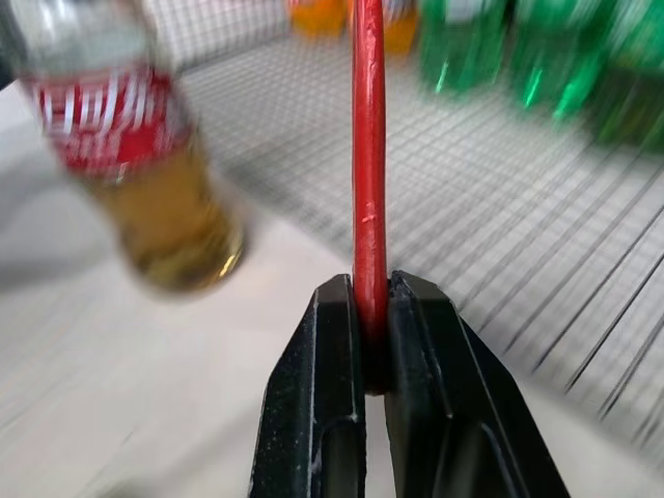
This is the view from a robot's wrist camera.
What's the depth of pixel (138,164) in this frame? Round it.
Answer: 6 inches.
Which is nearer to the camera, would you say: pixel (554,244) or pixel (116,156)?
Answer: Pixel (116,156).
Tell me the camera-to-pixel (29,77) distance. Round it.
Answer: 5 inches.
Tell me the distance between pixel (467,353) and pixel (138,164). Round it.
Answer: 5 inches.
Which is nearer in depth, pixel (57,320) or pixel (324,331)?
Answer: Pixel (324,331).
